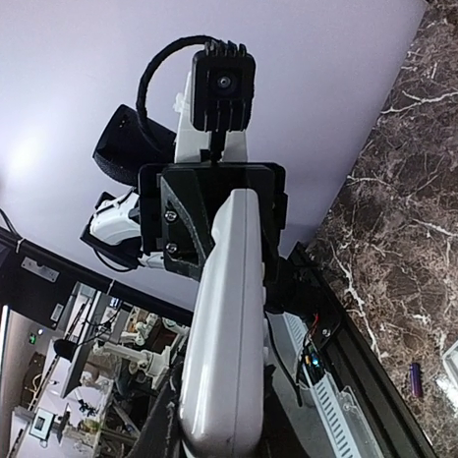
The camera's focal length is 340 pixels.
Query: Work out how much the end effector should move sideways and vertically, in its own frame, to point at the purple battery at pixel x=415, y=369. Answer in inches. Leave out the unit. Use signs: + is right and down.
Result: (9.1, 8.0)
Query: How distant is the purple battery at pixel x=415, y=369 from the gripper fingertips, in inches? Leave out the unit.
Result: 13.5
